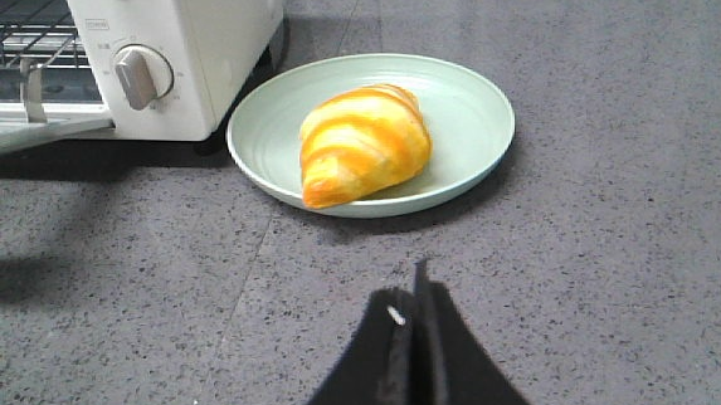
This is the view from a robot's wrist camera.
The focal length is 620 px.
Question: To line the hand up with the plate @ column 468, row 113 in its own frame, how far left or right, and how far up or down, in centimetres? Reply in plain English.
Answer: Aligning the claw with the plate @ column 468, row 113 in the gripper's frame takes 4.6 cm to the right and 5.4 cm down.

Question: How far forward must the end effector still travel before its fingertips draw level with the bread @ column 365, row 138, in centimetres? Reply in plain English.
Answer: The gripper's remaining advance to be level with the bread @ column 365, row 138 is 23.9 cm.

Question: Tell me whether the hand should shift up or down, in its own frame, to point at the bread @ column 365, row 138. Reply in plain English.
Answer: In the gripper frame, pointing straight at the bread @ column 365, row 138 requires the gripper to move down.

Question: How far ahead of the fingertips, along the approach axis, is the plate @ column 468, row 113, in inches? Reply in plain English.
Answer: The plate @ column 468, row 113 lies ahead of the gripper tips, along the gripper axis, by 13.5 in.

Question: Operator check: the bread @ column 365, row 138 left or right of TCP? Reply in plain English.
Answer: Relative to the gripper, the bread @ column 365, row 138 is on the left.

